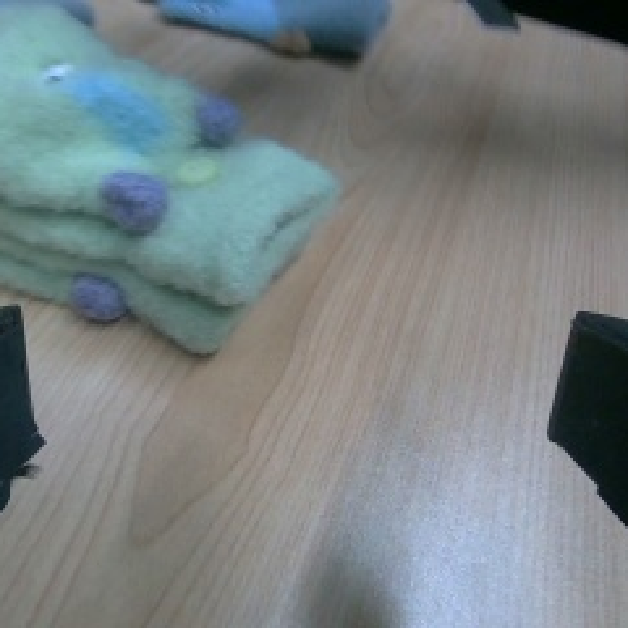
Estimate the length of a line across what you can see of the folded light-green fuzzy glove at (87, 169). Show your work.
Actual size ≈ 7.0 cm
Opposite edges: (21, 288), (145, 67)
Apparent size = √((145 - 21)² + (288 - 67)²) = 253 px
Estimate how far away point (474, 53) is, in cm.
31.0
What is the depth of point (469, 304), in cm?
18.2
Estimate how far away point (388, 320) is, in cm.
17.4
